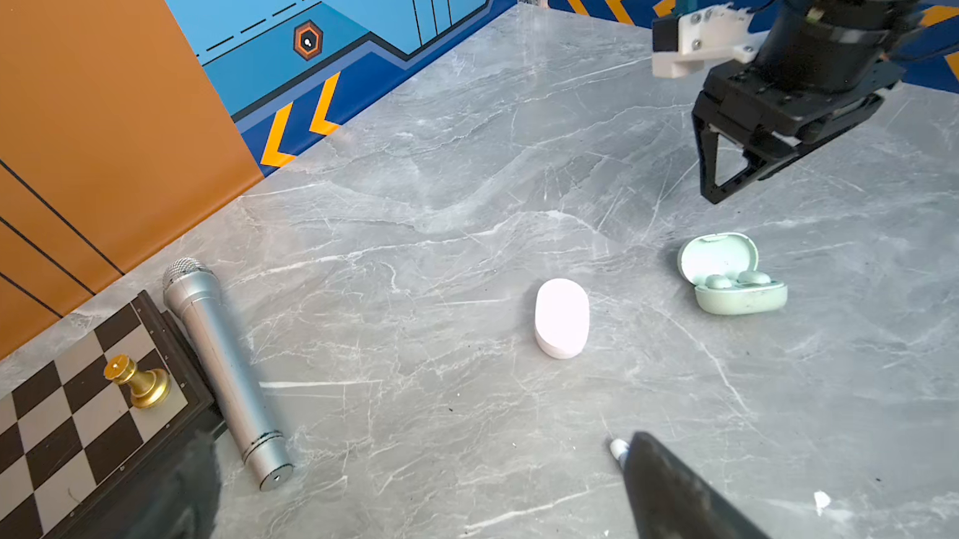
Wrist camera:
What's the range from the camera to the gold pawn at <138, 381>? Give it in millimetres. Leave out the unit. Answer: 317
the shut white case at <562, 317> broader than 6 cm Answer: No
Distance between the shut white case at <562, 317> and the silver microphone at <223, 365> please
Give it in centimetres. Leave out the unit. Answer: 27.9
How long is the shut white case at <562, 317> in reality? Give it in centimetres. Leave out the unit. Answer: 6.1
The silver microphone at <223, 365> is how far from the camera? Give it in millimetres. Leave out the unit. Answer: 346
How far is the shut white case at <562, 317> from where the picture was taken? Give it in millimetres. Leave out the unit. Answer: 326
